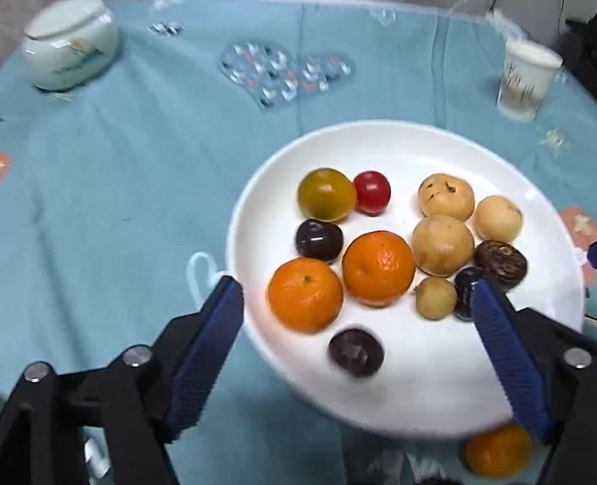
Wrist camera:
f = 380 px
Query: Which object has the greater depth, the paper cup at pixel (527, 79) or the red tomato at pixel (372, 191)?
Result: the paper cup
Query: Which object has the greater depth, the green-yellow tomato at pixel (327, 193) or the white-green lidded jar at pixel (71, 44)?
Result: the white-green lidded jar
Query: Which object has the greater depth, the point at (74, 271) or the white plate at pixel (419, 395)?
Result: the point at (74, 271)
